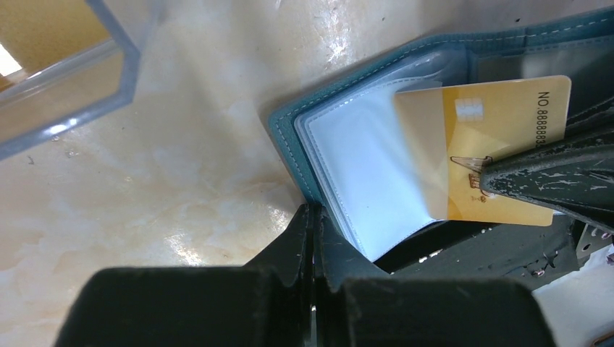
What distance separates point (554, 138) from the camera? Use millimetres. 107
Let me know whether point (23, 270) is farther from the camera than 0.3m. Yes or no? No
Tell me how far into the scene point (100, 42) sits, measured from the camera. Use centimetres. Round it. 9
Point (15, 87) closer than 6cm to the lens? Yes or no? No
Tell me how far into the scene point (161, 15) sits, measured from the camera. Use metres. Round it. 0.09
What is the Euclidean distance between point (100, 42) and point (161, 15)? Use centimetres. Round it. 2
